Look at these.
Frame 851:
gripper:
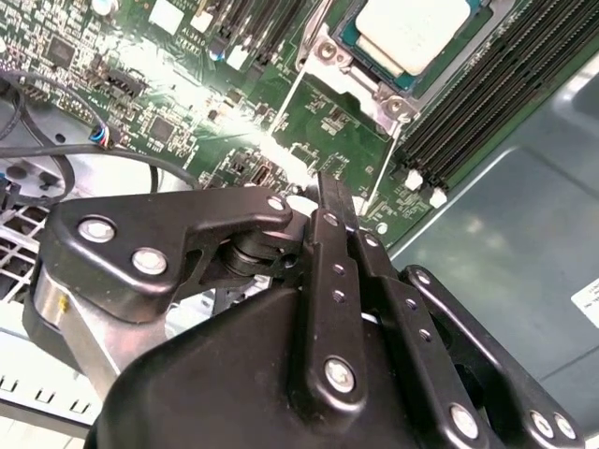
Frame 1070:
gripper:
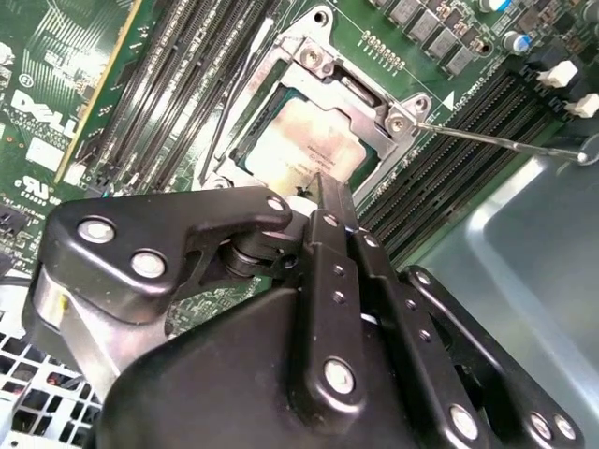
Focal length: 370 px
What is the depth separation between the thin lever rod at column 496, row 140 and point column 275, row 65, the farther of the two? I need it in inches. 1.0 inches
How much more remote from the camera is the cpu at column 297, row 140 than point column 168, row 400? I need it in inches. 4.2 inches
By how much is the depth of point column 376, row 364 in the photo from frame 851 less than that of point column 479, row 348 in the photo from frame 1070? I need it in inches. 0.8 inches
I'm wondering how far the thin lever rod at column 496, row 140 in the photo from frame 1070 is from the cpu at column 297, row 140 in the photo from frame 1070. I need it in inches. 3.0 inches
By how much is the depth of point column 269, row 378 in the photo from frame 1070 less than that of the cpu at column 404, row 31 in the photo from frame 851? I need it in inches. 4.4 inches
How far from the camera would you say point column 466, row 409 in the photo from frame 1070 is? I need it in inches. 2.7 inches
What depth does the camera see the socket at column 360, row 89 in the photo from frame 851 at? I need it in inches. 7.5 inches
